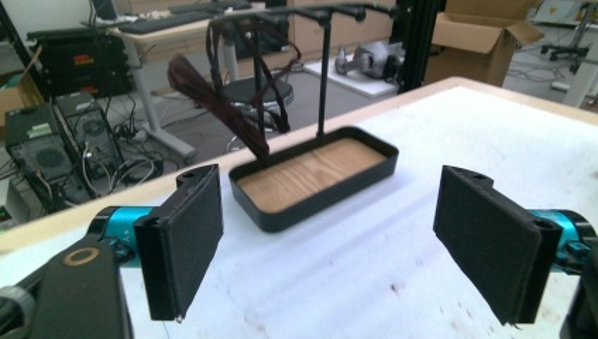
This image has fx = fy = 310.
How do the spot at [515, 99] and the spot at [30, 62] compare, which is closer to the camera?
The spot at [515, 99]
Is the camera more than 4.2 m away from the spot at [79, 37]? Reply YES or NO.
NO
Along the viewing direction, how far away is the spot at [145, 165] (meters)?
1.58 m
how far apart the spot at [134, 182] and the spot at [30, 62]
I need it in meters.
1.43 m
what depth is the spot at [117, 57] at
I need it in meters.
2.29 m
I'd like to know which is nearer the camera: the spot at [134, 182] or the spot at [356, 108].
The spot at [134, 182]
